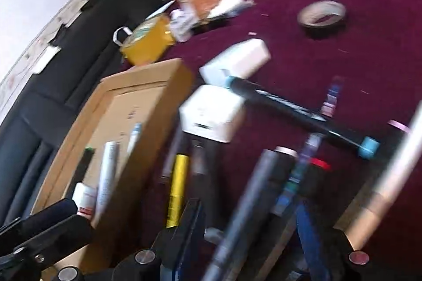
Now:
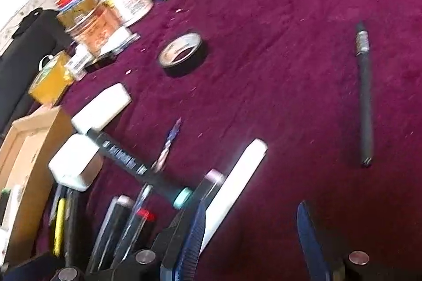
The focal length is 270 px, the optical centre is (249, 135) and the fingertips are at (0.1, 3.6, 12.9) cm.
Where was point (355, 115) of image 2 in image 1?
out of view
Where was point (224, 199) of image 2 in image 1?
[411, 148]
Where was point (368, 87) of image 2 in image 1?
out of view
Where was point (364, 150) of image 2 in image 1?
out of view
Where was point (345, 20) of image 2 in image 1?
out of view
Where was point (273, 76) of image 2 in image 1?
[421, 48]
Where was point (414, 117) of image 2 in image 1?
out of view
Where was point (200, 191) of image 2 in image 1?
[391, 138]
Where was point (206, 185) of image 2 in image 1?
[397, 133]
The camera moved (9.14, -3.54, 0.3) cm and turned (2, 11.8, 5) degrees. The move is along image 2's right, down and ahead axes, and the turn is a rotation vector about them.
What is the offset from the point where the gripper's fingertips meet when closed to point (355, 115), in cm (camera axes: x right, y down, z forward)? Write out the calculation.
In image 1: out of view, so can't triangulate
Estimated depth ≈ 18.7 cm
Right of the camera ≈ 7.7 cm
Down from the camera ≈ -1.5 cm
From the fingertips = (right, down, depth) - fingertips = (7.7, -1.5, 18.7) - (0.1, 3.6, 12.9) = (7.6, -5.1, 5.8) cm
Is that point where the fingertips would close? no
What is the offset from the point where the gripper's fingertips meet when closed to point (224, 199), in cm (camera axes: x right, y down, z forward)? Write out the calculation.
In image 1: (411, 148)
Lens distortion: too large to triangulate
Estimated depth ≈ 17.5 cm
Right of the camera ≈ -1.7 cm
Down from the camera ≈ 4.3 cm
From the fingertips = (right, down, depth) - fingertips = (-1.7, 4.3, 17.5) - (0.1, 3.6, 12.9) = (-1.8, 0.7, 4.6) cm
Is that point where the fingertips would close? no
